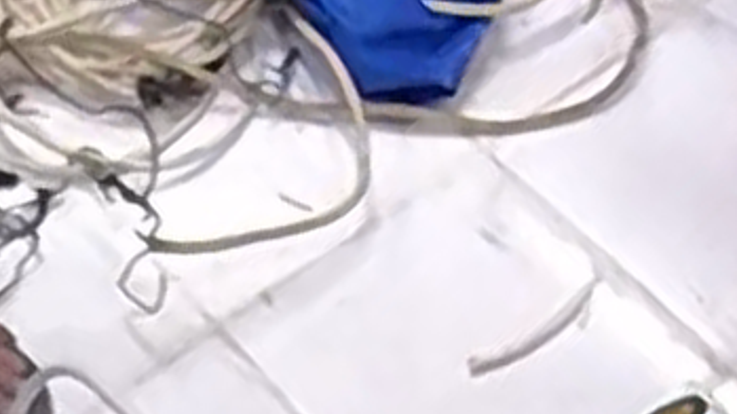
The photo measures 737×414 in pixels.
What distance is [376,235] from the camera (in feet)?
4.42

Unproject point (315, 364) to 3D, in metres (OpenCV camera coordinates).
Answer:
(-0.043, 0.129, 1.269)

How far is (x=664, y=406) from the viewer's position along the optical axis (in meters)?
1.24

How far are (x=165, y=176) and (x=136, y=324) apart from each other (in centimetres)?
15.6

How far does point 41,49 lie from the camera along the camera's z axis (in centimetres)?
140.8

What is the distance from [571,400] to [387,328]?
164 millimetres

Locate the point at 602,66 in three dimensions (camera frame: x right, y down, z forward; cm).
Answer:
(22.7, -13.6, 146.9)

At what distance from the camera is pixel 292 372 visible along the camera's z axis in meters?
1.25

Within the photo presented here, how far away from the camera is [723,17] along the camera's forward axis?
1474mm

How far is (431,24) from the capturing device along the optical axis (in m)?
1.40

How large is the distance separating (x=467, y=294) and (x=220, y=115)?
280 millimetres

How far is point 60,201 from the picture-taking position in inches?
52.59

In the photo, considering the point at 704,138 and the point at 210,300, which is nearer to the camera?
the point at 210,300

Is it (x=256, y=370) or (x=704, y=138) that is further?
(x=704, y=138)

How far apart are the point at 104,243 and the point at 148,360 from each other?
0.377 ft

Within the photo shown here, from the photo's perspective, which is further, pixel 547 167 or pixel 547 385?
pixel 547 167

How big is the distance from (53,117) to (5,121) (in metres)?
0.04

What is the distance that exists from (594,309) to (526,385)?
104 mm

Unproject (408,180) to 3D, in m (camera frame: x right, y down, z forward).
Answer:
(0.036, -0.024, 1.375)

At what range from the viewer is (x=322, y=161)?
137.1cm

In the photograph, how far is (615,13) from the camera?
4.912 feet
